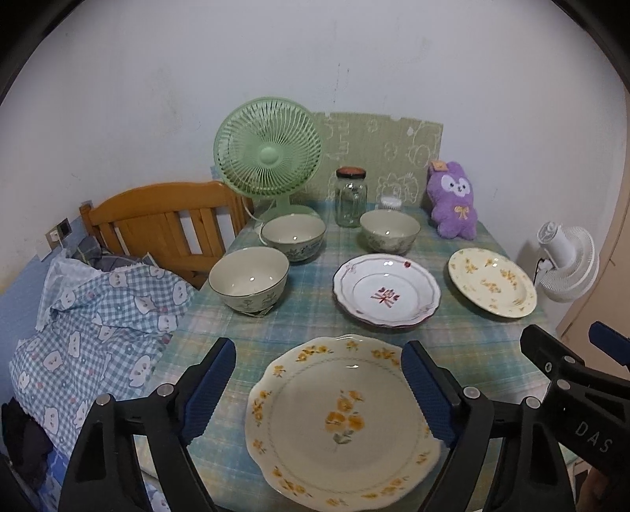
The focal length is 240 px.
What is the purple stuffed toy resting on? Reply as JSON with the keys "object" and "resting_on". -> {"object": "purple stuffed toy", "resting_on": "table with a plaid cover"}
Can you tell how far pixel [224, 364] is from the camera? Roughly is fine. -> 10 centimetres
Could you estimate how far pixel [411, 334] is from the camera? Roughly is fine. -> 34 centimetres
What's the distance from my viewpoint to the scalloped yellow-flowered plate located at [342, 417]? Roughly is fine. -> 24 centimetres
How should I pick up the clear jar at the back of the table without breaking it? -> Grip it gently but firmly around the glass body, keep it upright, and don't lift it by the lid alone.
What's the distance from my viewpoint to pixel [450, 326]? Roughly is fine. -> 35 centimetres
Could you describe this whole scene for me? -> A table with a blue-green plaid cover stands against a pale wall, holding several bowls and flower-patterned plates along with a jar, a green fan and a purple stuffed toy. To the left is a wooden headboard with blue checked bedding, and a small white fan is on the right. Dark gripper fingers reach in from the bottom of the view.
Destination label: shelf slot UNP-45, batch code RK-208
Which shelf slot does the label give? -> The label gives shelf slot UNP-45.
